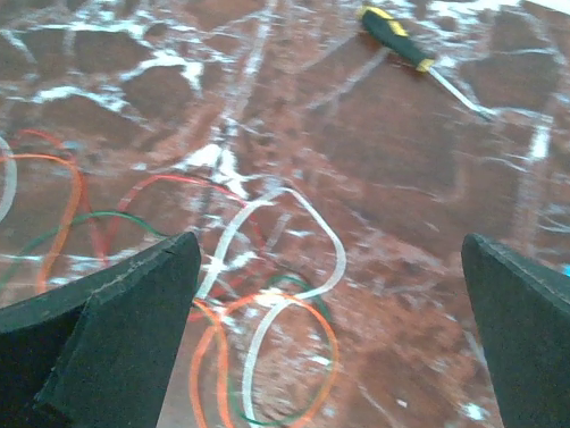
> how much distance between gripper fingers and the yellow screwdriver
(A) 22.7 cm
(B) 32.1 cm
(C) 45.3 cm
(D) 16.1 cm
B
